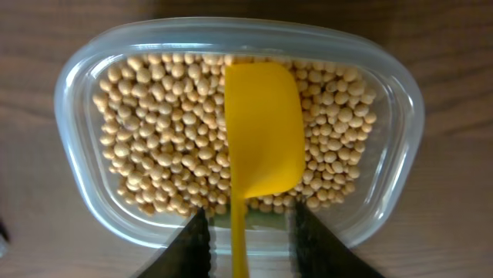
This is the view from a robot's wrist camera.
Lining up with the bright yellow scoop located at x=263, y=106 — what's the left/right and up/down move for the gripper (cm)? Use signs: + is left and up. [-0.8, 3.9]
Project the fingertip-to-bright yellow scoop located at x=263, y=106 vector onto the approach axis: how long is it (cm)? 3.0
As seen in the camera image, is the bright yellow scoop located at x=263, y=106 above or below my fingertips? above
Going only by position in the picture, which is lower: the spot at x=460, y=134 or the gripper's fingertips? the gripper's fingertips
